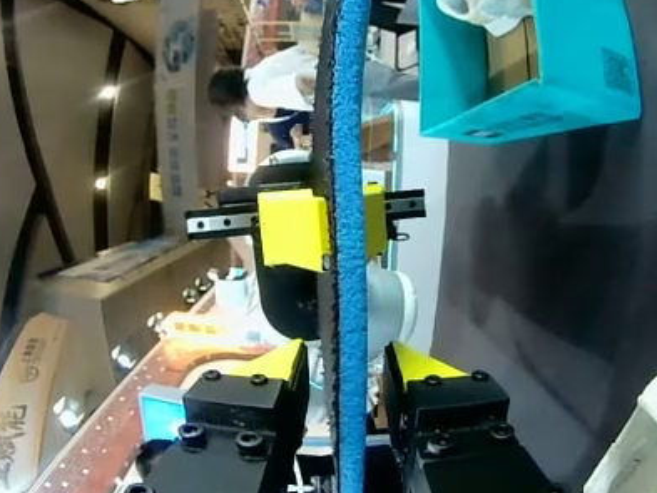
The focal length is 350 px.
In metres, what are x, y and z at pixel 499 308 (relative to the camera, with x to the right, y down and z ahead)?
(0.292, 0.112, 0.552)

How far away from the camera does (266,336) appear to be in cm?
136.2

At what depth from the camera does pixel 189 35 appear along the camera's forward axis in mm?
5248

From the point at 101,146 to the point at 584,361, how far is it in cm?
739.1

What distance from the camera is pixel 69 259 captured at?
5215mm

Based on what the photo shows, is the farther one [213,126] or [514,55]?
[213,126]

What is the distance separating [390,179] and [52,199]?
20.086 feet

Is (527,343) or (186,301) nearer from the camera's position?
(527,343)

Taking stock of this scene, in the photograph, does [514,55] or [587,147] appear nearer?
[587,147]

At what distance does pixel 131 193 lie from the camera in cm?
672.5

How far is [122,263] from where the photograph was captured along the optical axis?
19.445 feet

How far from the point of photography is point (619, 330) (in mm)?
270

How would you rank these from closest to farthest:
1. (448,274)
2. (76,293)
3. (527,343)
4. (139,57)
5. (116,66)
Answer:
1. (527,343)
2. (448,274)
3. (76,293)
4. (116,66)
5. (139,57)

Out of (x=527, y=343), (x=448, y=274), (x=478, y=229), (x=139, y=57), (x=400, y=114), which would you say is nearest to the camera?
(x=527, y=343)

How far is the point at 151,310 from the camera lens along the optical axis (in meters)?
5.683

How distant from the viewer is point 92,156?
547.3 cm

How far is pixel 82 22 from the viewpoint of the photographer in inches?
172.59

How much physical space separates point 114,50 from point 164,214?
146.00 inches

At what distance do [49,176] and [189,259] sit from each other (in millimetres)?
3319

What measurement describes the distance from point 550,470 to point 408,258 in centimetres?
96.2

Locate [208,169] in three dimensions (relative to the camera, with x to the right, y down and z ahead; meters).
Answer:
(-2.486, -1.536, 6.809)

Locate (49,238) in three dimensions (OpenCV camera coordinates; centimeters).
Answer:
(-489.3, -0.6, 473.3)

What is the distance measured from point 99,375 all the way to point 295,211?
17.671ft
